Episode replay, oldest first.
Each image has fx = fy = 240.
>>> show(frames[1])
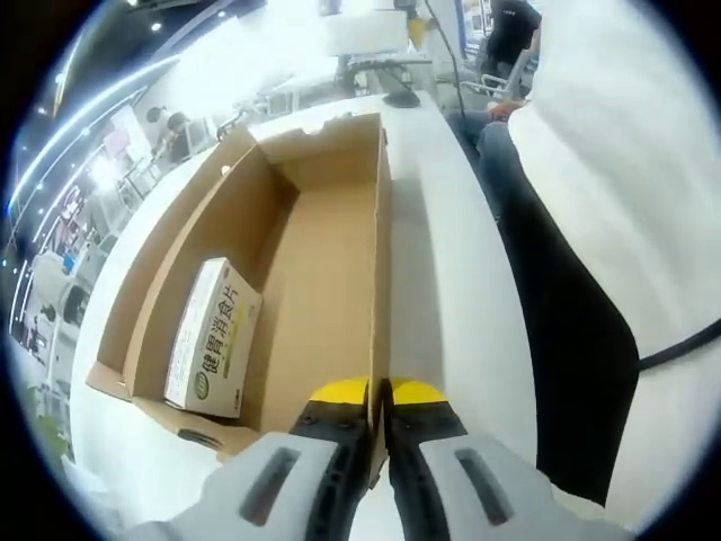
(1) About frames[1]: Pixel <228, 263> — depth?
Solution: 16.1 cm.
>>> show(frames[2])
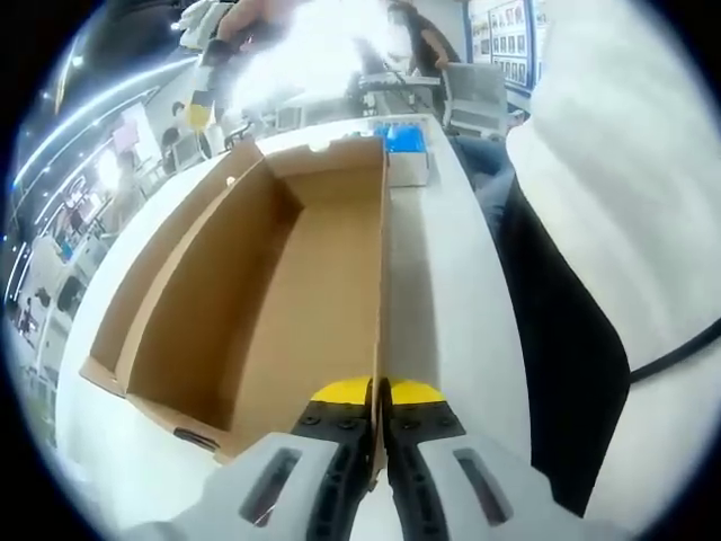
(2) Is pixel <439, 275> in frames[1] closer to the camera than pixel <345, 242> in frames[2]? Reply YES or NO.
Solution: YES.
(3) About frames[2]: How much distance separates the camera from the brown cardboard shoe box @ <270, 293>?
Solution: 22.0 cm.
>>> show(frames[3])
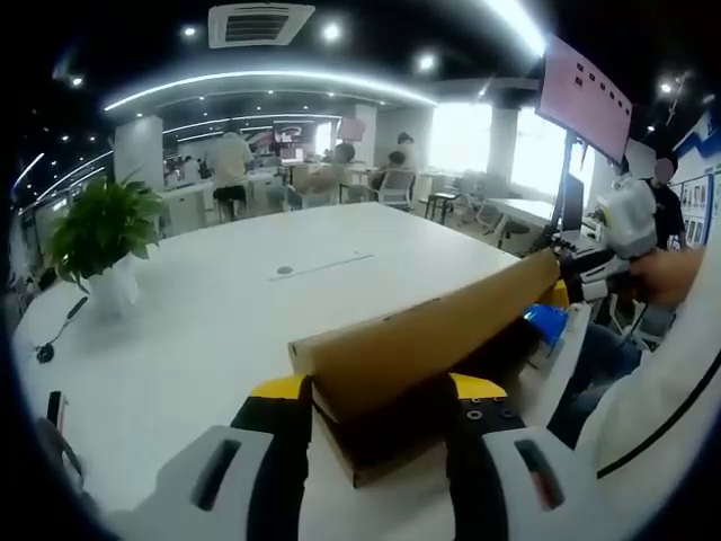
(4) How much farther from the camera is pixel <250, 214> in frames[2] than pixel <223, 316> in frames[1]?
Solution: 7.2 cm.
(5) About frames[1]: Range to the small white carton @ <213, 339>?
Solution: 13.8 cm.
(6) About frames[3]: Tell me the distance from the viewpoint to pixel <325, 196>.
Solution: 255.0 cm.
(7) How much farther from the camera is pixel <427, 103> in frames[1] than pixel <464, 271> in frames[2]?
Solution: 24.5 cm.
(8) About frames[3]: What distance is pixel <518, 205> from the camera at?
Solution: 202.2 cm.
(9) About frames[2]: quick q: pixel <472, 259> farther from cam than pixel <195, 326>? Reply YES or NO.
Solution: YES.
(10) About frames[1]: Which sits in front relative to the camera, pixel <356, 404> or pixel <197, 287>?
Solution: Pixel <356, 404>.
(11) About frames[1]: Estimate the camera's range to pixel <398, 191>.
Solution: 27.1 cm.
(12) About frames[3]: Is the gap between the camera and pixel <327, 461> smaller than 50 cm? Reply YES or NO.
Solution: YES.
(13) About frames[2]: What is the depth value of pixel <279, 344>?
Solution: 18.4 cm.
